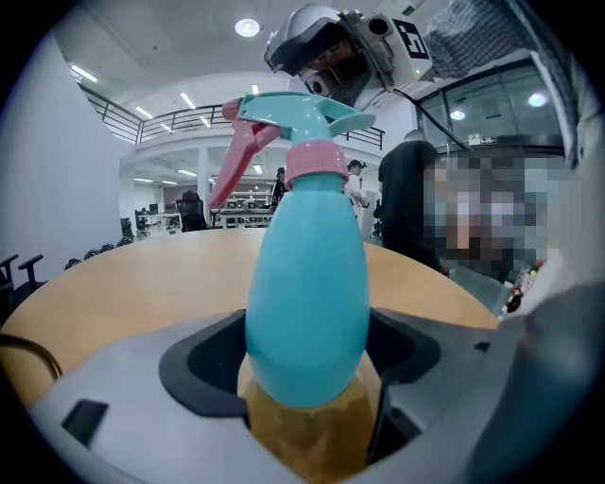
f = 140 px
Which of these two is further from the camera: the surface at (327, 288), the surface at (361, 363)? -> The surface at (361, 363).
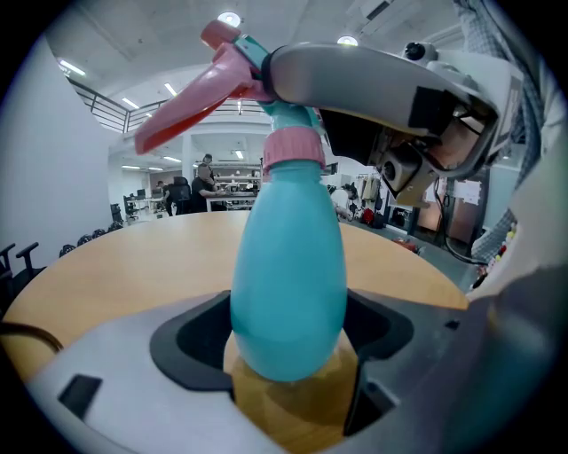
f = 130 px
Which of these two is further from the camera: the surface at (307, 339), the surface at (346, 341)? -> The surface at (346, 341).
